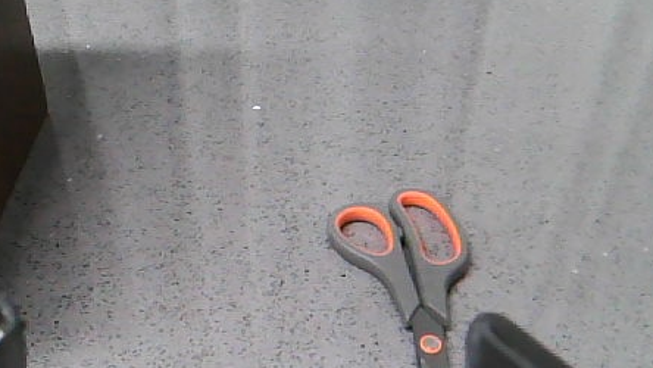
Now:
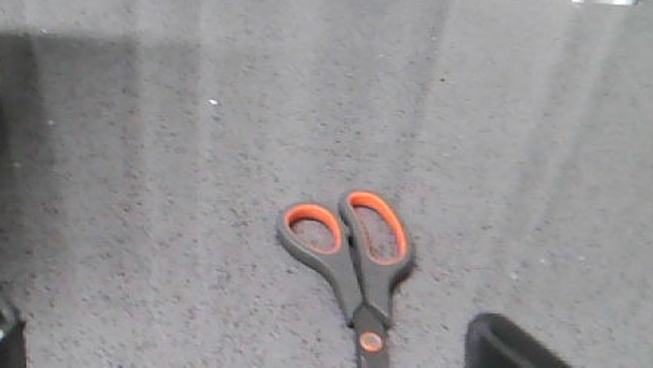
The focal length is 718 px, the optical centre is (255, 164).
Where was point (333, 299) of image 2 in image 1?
[389, 302]
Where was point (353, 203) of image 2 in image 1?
[404, 203]
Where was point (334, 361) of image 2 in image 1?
[394, 364]
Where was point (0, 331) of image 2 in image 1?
on the gripper
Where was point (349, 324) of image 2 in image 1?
[407, 327]
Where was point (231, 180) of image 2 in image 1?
[279, 185]
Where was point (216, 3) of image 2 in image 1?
[255, 9]
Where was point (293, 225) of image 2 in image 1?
[344, 228]
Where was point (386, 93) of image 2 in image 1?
[431, 89]
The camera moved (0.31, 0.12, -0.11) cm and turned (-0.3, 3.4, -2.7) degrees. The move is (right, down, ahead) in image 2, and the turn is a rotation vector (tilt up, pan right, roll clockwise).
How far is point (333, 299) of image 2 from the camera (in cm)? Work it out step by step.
Same point in image 1: (389, 302)
Lens distortion: small
Without the rotation = (389, 302) rotated by (0.3, -3.4, 2.7) degrees = (339, 302)
Parallax in x = 339 - 333 = 6 px, too small to triangulate
Depth by eye ≈ 39.5 cm
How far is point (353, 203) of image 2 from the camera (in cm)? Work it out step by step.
Same point in image 1: (404, 203)
Lens distortion: small
Without the rotation = (404, 203) rotated by (0.3, -3.4, 2.7) degrees = (358, 205)
Parallax in x = 358 - 353 = 5 px, too small to triangulate
Depth by eye ≈ 45.4 cm
